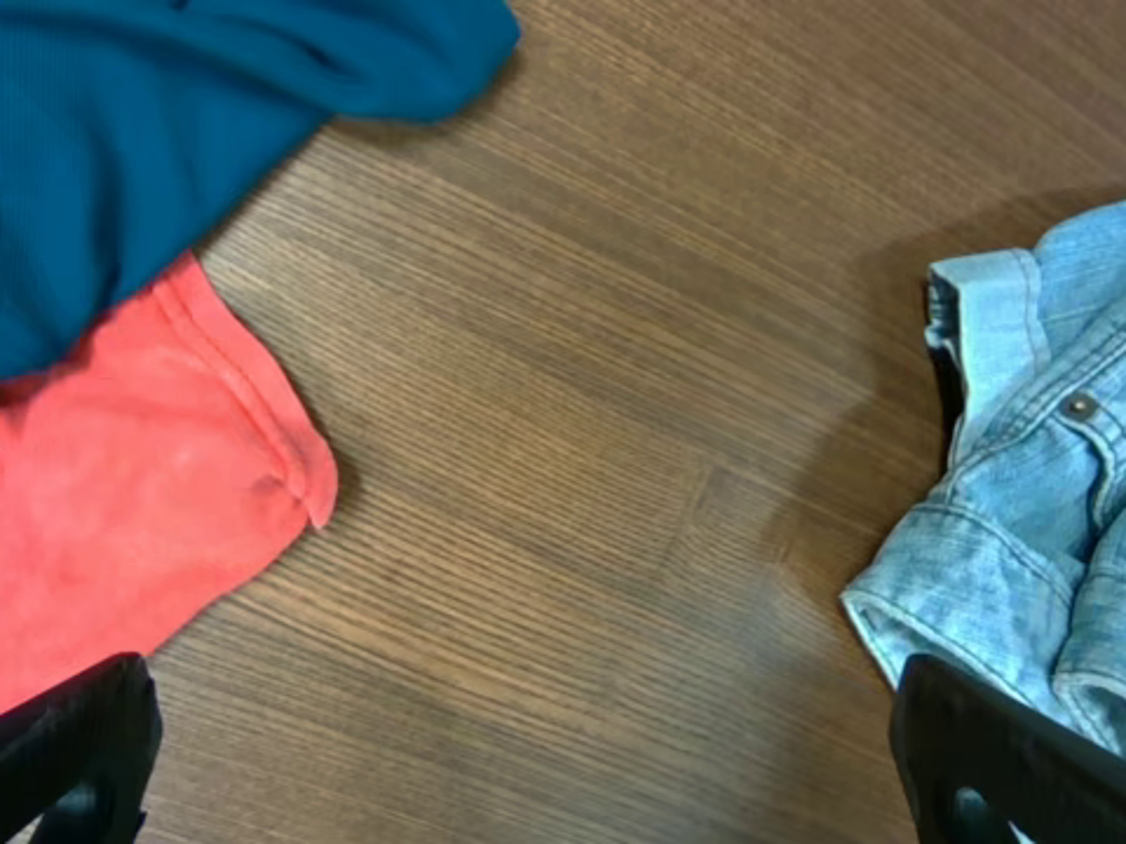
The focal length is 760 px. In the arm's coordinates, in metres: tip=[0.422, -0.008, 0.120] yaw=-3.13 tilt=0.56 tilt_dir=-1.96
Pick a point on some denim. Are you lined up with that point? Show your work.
Denim: at (1075, 573)
Spot straight below the gripper: (422, 561)
Error right in the image ~ 0.196 m
Error up in the image ~ -0.003 m
Image right, in the arm's axes = (cos(yaw), sin(yaw)) = (cos(-3.13), sin(-3.13)) = (-1.000, -0.012)
Image up, in the arm's axes = (-sin(yaw), cos(yaw)) = (0.012, -1.000)
Move = error right * image right + error up * image up = 0.196 * (-1.000, -0.012) + (-0.003) * (0.012, -1.000) = (-0.196, 0.001) m
New position = tip + move = (0.422, -0.008) + (-0.196, 0.001) = (0.226, -0.007) m
Length of the move = sqrt((-0.196)**2 + 0.001**2) = 0.196 m
Lined up (within 0.02 m)? 0.196 >= 0.02, so no
